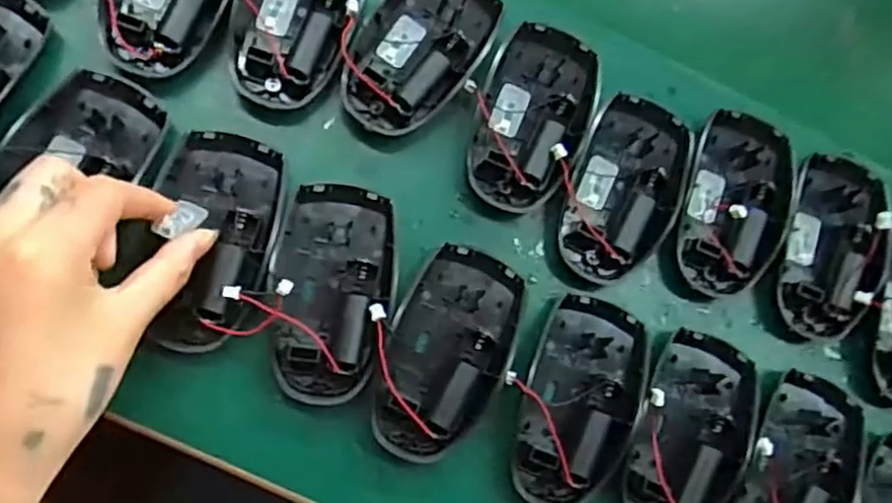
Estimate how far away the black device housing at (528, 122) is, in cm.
37.0
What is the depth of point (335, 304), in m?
0.331
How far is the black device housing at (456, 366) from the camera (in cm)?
34.5
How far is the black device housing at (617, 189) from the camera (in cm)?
37.2
